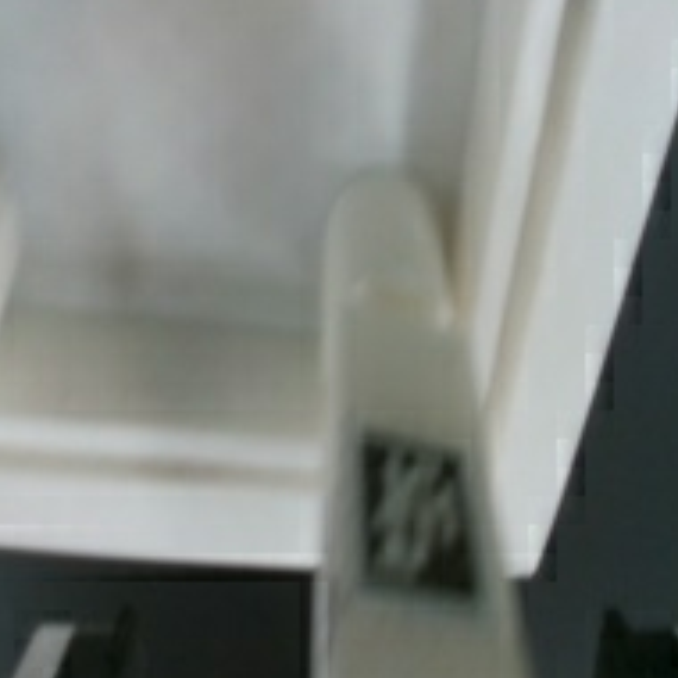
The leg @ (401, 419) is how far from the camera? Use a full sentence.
The image puts the leg @ (401, 419) at a depth of 11.4 centimeters.

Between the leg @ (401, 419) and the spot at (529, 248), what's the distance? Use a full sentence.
The spot at (529, 248) lies at a distance from the leg @ (401, 419) of about 4.0 centimeters.

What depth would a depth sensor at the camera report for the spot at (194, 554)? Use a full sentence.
Relative to the camera, the spot at (194, 554) sits at a depth of 16.7 centimeters.

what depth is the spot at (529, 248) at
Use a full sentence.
The depth at the spot at (529, 248) is 12.9 centimeters.

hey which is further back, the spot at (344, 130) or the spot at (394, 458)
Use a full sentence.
Of the spot at (344, 130) and the spot at (394, 458), the more distant from the viewpoint is the spot at (344, 130).

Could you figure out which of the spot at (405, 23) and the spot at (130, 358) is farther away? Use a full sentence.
Seen from the camera, of the spot at (405, 23) and the spot at (130, 358) the further one is the spot at (130, 358).

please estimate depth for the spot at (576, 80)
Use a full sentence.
The depth at the spot at (576, 80) is 11.2 centimeters.

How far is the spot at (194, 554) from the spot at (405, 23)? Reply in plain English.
Straight-line distance, the spot at (194, 554) to the spot at (405, 23): 10.3 centimeters.

